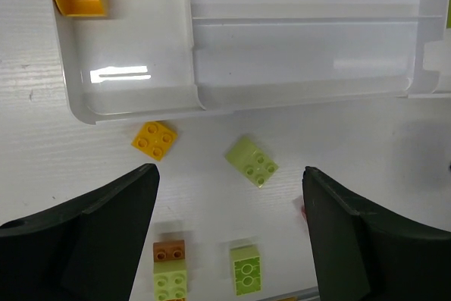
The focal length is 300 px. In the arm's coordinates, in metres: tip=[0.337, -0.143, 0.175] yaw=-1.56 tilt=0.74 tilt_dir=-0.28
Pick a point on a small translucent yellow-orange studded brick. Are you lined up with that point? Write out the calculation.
Small translucent yellow-orange studded brick: at (155, 139)
Going straight down, the gripper lands at: (192, 127)
Gap right in the picture ≈ -0.036 m
Gap up in the picture ≈ -0.009 m
Picture right, in the arm's axes = (cos(yaw), sin(yaw)) = (cos(-1.56), sin(-1.56)) = (0.011, -1.000)
Picture up, in the arm's axes = (-sin(yaw), cos(yaw)) = (1.000, 0.011)
Move = gap right × picture right + gap up × picture up = -0.036 × (0.011, -1.000) + (-0.009) × (1.000, 0.011) = (-0.009, 0.036) m
Target = tip + move = (0.337, -0.143) + (-0.009, 0.036) = (0.328, -0.107) m
Length of the move = √((-0.009)² + 0.036²) = 0.037 m
Lined up (within 0.02 m)? 0.037 ≥ 0.02, so no
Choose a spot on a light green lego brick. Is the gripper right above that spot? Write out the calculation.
Light green lego brick: at (246, 156)
Going straight down, the gripper lands at: (192, 127)
Gap right in the picture ≈ 0.054 m
Gap up in the picture ≈ -0.031 m
Picture right, in the arm's axes = (cos(yaw), sin(yaw)) = (cos(-1.56), sin(-1.56)) = (0.011, -1.000)
Picture up, in the arm's axes = (-sin(yaw), cos(yaw)) = (1.000, 0.011)
Move = gap right × picture right + gap up × picture up = 0.054 × (0.011, -1.000) + (-0.031) × (1.000, 0.011) = (-0.030, -0.054) m
Target = tip + move = (0.337, -0.143) + (-0.030, -0.054) = (0.307, -0.197) m
Length of the move = √((-0.030)² + (-0.054)²) = 0.062 m
Lined up (within 0.02 m)? 0.062 ≥ 0.02, so no
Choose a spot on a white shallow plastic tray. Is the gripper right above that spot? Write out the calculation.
White shallow plastic tray: at (207, 33)
Going straight down, the gripper lands at: (192, 127)
Gap right in the picture ≈ 0.015 m
Gap up in the picture ≈ 0.091 m
Picture right, in the arm's axes = (cos(yaw), sin(yaw)) = (cos(-1.56), sin(-1.56)) = (0.011, -1.000)
Picture up, in the arm's axes = (-sin(yaw), cos(yaw)) = (1.000, 0.011)
Move = gap right × picture right + gap up × picture up = 0.015 × (0.011, -1.000) + 0.091 × (1.000, 0.011) = (0.091, -0.014) m
Target = tip + move = (0.337, -0.143) + (0.091, -0.014) = (0.428, -0.157) m
Length of the move = √(0.091² + (-0.014)²) = 0.092 m
Lined up (within 0.02 m)? 0.092 ≥ 0.02, so no
